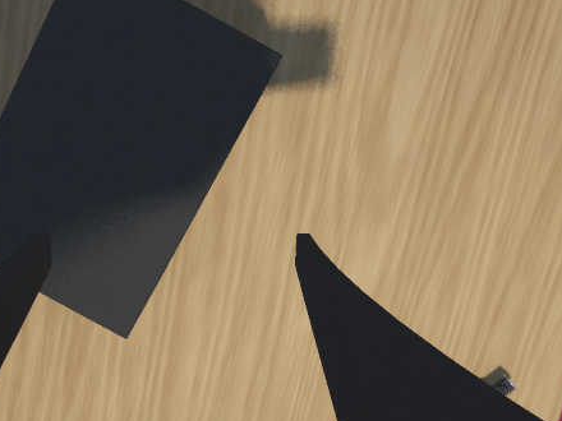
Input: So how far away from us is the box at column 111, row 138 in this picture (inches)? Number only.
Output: 10.0
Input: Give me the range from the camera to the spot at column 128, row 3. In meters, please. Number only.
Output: 0.244
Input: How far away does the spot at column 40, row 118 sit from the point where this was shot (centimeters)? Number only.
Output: 25.0
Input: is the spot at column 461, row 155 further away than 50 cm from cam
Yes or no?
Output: no
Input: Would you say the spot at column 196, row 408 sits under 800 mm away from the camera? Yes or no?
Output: yes
